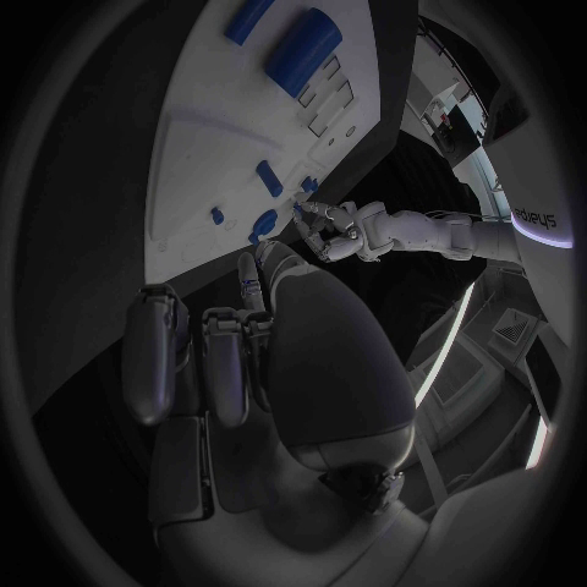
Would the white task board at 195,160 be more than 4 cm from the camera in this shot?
yes
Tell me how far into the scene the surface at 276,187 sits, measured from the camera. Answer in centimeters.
approx. 16.8 cm
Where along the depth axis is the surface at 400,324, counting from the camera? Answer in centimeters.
approx. 100.8 cm
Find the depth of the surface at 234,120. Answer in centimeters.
approx. 10.9 cm
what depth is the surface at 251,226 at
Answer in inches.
approx. 12.2 in
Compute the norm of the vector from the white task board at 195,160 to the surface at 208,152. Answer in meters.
approx. 0.013 m
